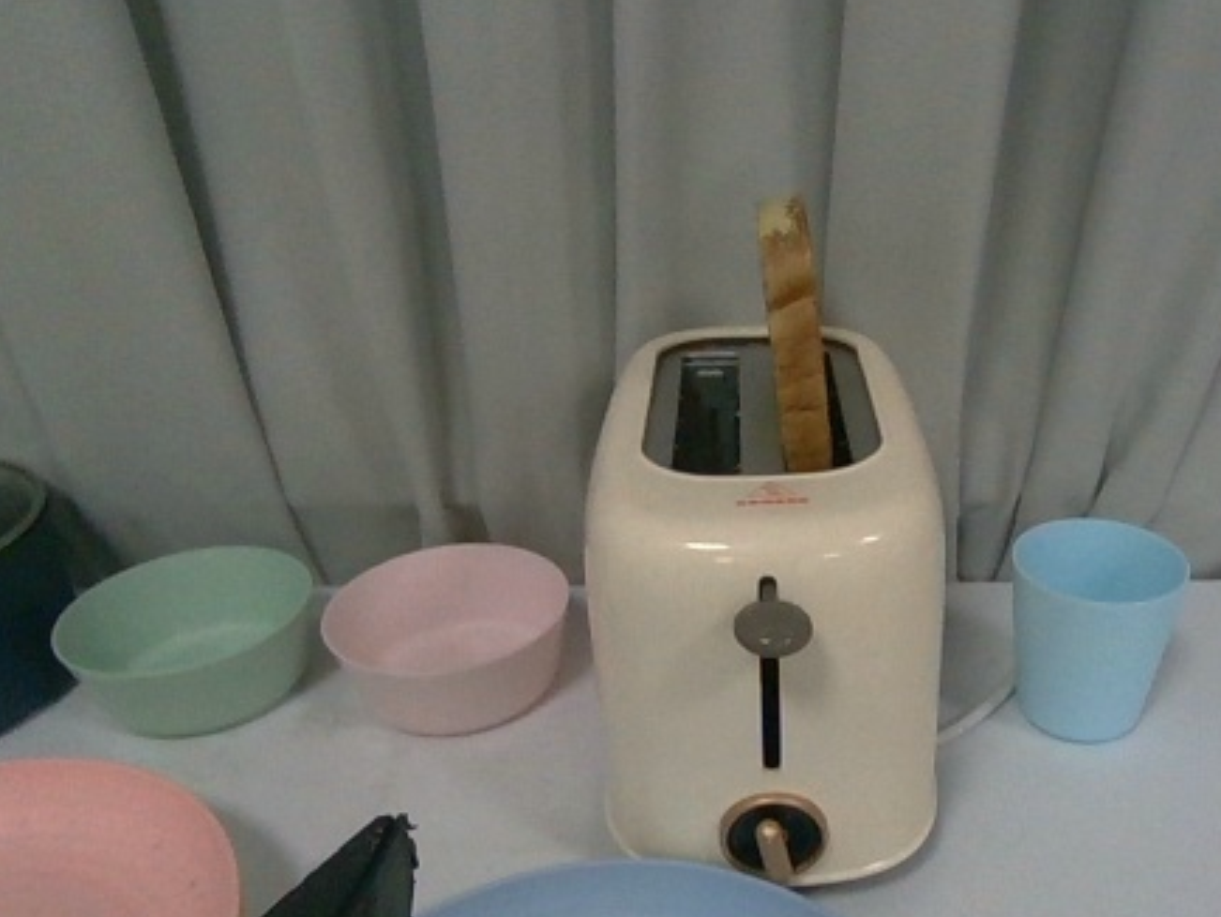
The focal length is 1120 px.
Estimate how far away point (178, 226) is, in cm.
50.0
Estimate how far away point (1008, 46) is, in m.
0.444
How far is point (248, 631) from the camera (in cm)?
58.9
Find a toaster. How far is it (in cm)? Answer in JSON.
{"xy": [763, 597], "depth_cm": 35.8}
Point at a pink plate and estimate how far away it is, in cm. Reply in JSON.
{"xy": [23, 907], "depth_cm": 42.9}
